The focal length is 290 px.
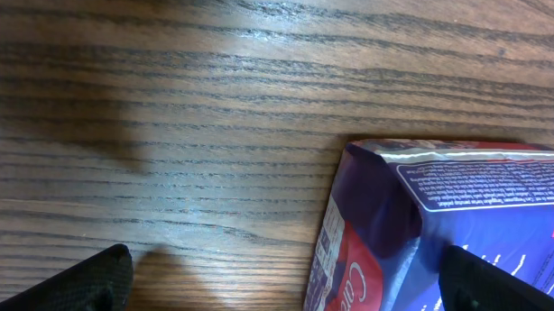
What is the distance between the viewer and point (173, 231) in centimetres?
13.0

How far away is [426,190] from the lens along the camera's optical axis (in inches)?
3.93

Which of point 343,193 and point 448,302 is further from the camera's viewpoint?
point 343,193

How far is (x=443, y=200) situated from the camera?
97 mm

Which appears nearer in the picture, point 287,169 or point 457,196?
point 457,196

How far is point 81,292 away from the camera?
7.1cm

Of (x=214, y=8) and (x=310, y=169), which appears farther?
(x=310, y=169)

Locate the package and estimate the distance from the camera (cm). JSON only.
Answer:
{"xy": [425, 231], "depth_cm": 9.0}

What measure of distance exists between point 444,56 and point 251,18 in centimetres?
8.5

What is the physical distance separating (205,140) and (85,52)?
4.8cm

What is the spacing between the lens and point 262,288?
0.524ft

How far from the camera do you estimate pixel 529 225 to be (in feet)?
0.341

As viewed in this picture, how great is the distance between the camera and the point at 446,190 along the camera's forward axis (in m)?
0.102

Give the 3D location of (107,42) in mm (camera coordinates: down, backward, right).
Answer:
(-36, -94, -54)

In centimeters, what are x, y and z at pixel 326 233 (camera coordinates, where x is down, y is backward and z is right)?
(3.8, -14.2, 2.4)

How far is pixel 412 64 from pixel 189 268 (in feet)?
0.452

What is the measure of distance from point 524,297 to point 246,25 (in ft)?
0.350

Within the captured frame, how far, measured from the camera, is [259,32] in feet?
0.340
